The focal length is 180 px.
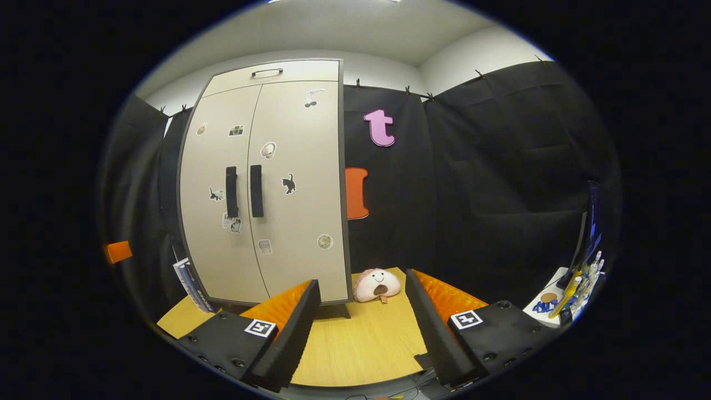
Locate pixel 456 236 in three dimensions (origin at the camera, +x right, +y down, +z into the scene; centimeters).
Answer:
(61.5, 22.3, 95.2)

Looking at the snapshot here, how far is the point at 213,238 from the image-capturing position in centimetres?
39.6

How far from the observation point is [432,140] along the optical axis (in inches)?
43.17

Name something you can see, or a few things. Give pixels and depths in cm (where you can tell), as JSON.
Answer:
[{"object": "beige double-door shoe cabinet", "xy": [278, 183], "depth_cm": 44.8}, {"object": "pink plush toy", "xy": [377, 285], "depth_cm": 71.3}, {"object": "wooden table", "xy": [361, 344]}]

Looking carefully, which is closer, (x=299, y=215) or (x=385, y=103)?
(x=299, y=215)

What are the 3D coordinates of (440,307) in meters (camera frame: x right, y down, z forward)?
(0.054, 0.075, 0.087)

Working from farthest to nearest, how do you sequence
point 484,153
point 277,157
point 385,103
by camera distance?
point 385,103
point 484,153
point 277,157

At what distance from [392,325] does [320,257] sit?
0.44 meters

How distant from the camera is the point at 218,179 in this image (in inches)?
15.48

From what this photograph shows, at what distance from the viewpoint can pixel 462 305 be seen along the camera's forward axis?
0.08 m

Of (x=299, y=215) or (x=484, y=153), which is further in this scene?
(x=484, y=153)

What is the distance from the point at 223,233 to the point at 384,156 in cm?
95.1

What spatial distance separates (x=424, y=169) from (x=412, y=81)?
92.6 cm

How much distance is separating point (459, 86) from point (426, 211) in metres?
1.02

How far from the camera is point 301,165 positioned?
0.46m

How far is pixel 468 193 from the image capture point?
0.87 metres

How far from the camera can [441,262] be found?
3.480 ft

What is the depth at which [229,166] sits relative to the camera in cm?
40.3
